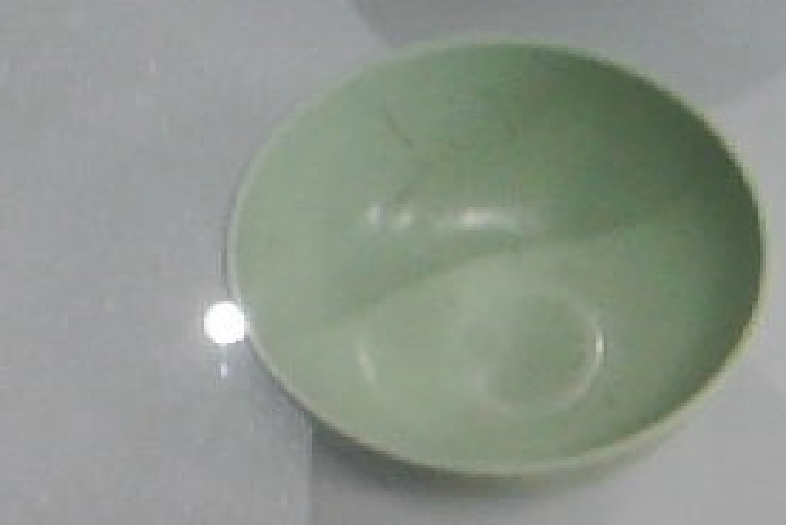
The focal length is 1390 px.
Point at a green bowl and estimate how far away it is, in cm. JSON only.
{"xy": [495, 251], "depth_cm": 42.0}
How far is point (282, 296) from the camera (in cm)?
38.0
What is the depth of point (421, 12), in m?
0.466
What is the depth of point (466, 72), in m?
0.389
